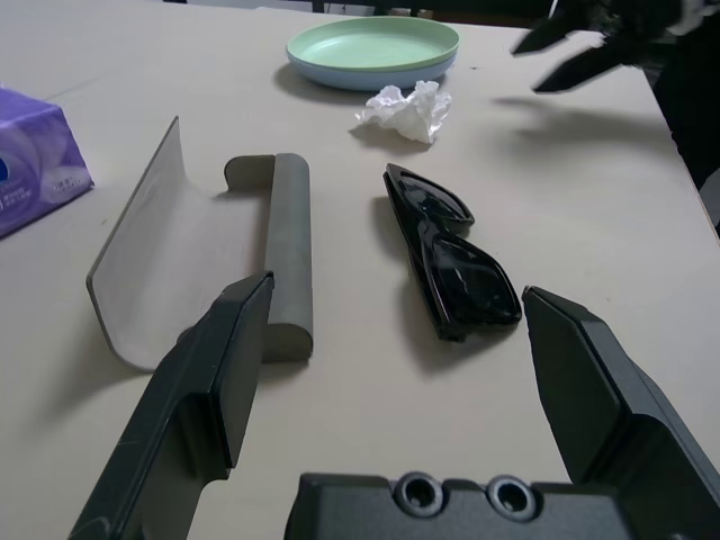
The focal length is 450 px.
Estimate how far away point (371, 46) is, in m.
0.55
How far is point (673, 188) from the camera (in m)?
0.32
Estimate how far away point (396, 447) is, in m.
0.18
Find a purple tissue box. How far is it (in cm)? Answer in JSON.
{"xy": [43, 171], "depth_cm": 28.1}
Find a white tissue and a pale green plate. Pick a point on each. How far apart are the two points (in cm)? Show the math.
White tissue: at (416, 115), depth ≈ 35.7 cm
Pale green plate: at (368, 44), depth ≈ 55.8 cm
Difference across the image ≈ 16.6 cm
Depth difference = 55.8 - 35.7 = 20.1 cm
Total distance = √(difference across the image² + depth difference²) = √(16.6² + 20.1²) = 26.1 cm
